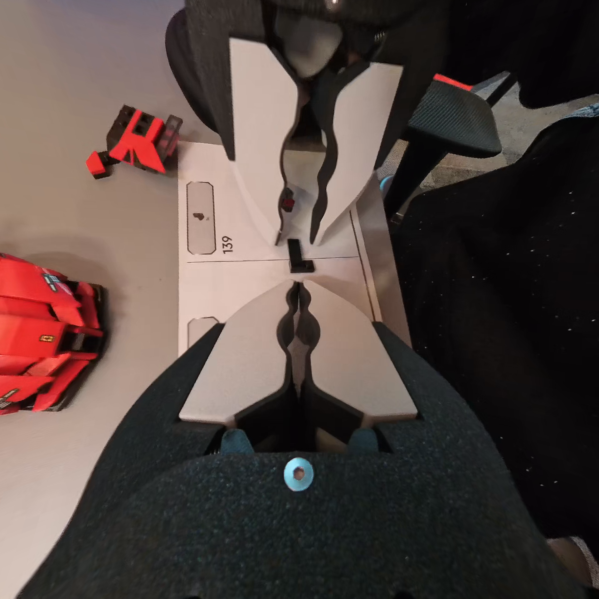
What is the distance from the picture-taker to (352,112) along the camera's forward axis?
0.110m

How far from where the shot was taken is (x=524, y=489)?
0.167 metres

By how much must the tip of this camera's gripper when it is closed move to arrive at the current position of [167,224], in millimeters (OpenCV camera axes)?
(-83, -39, 15)

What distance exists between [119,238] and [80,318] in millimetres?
56

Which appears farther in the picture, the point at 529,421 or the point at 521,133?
the point at 521,133

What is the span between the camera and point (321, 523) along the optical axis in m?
0.044

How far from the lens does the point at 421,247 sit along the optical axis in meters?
0.234

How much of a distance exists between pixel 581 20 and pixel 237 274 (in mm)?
307

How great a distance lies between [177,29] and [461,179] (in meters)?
1.480

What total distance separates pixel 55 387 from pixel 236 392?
10.8cm

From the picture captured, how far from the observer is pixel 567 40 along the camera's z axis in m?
0.193

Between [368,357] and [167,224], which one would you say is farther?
[167,224]

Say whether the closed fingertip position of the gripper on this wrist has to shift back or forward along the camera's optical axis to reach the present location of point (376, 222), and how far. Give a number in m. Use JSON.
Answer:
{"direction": "forward", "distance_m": 0.049}

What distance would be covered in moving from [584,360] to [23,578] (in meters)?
0.298

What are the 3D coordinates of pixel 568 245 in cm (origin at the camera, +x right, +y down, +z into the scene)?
(17.8, -3.6, 16.6)

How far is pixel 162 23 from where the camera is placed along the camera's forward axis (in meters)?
0.204

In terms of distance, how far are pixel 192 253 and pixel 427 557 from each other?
0.531ft

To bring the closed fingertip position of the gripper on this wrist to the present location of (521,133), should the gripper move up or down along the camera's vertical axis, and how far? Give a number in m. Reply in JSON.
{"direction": "up", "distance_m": 0.958}

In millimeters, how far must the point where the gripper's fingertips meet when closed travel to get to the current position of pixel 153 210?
106

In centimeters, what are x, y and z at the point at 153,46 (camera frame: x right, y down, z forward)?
(-11.3, -19.7, 19.6)

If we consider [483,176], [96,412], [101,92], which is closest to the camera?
[96,412]

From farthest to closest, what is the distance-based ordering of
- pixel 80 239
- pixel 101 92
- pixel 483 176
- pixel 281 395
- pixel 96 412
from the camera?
pixel 483 176, pixel 101 92, pixel 80 239, pixel 96 412, pixel 281 395

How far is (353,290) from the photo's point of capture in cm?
17.3

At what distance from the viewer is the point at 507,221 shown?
0.210 metres

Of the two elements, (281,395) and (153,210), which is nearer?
(281,395)

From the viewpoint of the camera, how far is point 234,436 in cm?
5.9

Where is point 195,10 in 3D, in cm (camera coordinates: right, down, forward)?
(-3.4, -9.5, 8.3)
